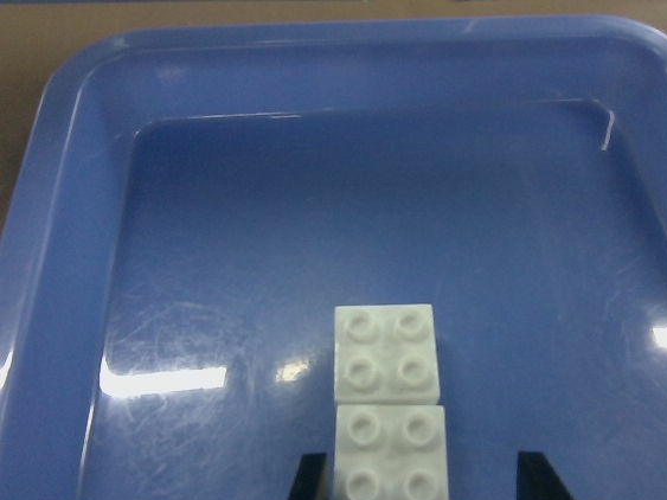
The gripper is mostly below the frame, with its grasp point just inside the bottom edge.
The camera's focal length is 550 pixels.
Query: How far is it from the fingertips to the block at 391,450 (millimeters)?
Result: roughly 14 millimeters
